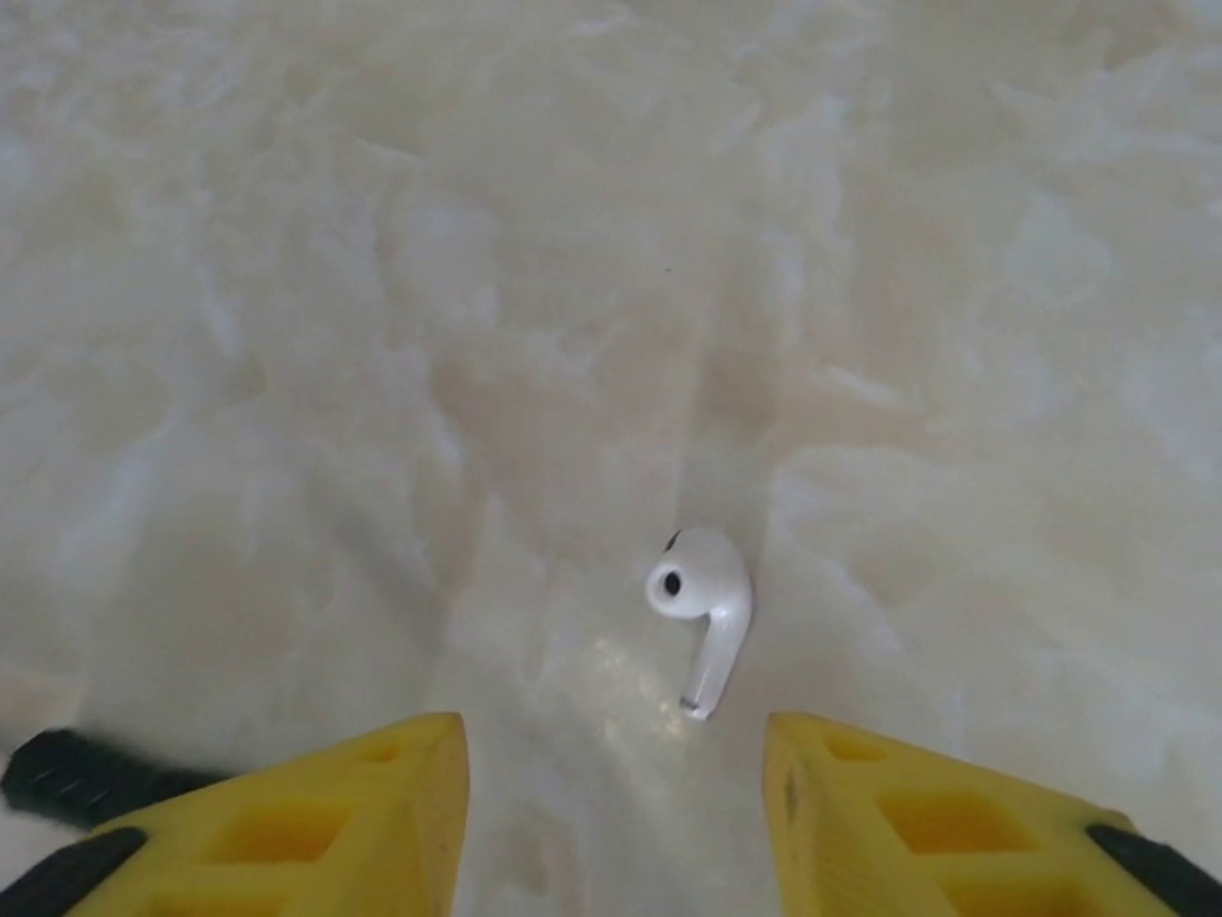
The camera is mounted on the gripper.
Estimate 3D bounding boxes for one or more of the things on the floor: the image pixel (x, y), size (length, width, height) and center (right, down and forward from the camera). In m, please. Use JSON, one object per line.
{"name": "white wireless earbud", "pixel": [699, 572], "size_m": [0.031, 0.017, 0.018], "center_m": [0.015, 0.027, 0.130]}

